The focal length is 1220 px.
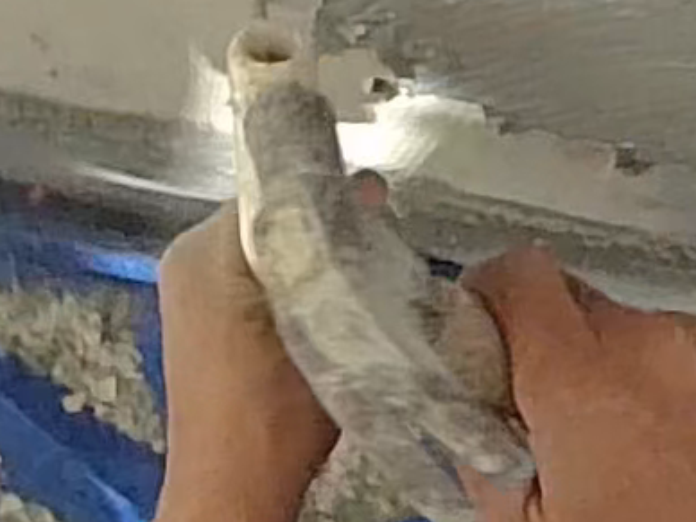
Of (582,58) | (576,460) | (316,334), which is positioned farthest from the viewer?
(582,58)

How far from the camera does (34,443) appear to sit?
0.792 m

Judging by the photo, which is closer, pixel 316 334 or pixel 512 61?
pixel 316 334

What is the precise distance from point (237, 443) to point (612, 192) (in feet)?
0.720

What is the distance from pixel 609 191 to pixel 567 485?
0.765 ft

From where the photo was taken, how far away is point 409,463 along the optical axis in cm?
28.8

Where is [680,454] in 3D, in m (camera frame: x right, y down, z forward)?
(0.090, 0.053, 0.327)

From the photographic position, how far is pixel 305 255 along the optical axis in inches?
11.67

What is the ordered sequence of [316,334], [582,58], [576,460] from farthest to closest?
1. [582,58]
2. [576,460]
3. [316,334]

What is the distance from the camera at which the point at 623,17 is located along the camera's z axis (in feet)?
1.177

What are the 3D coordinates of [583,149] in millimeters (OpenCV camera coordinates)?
(96, -45, 494)

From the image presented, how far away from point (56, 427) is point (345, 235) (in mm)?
540

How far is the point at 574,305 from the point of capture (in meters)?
0.336

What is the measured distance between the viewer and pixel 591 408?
0.317 metres

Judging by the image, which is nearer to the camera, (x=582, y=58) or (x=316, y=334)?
(x=316, y=334)

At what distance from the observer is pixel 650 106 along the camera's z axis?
1.417ft

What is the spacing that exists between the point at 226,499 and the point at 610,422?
14.5 cm

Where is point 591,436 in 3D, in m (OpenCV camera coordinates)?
(0.065, 0.047, 0.321)

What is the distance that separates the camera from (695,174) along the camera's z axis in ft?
1.623

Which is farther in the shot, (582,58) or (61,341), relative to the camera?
(61,341)

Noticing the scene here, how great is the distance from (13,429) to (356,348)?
563 millimetres

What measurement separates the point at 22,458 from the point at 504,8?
533 mm

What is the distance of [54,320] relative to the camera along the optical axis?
80.4 centimetres
